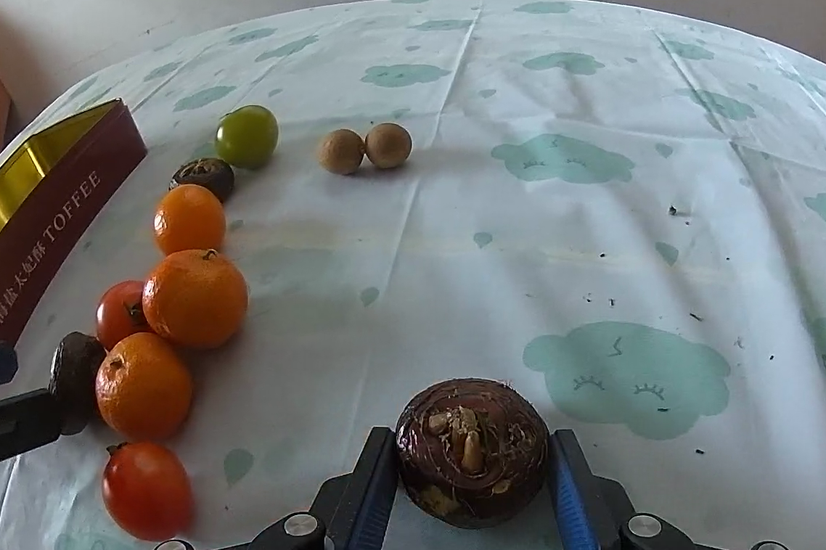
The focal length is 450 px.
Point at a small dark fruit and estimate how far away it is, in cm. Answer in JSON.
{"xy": [474, 446], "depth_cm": 9.9}
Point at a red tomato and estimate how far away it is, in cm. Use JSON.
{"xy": [147, 495], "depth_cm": 9.4}
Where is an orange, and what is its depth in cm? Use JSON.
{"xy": [143, 381], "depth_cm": 11.2}
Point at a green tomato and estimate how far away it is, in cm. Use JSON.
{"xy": [248, 132], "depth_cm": 19.8}
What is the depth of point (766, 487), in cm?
11.1
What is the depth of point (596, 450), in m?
0.123
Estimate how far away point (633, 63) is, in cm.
29.0
